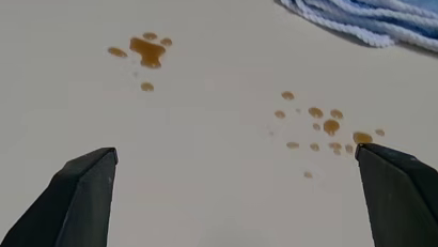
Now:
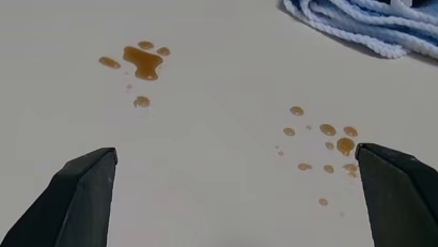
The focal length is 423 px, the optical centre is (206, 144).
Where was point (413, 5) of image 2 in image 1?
out of view
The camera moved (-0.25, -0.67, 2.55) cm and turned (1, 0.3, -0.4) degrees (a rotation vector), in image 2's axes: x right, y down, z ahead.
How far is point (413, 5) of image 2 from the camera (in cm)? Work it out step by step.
Match in image 1: out of view, so can't triangulate
Depth by eye: about 38.4 cm
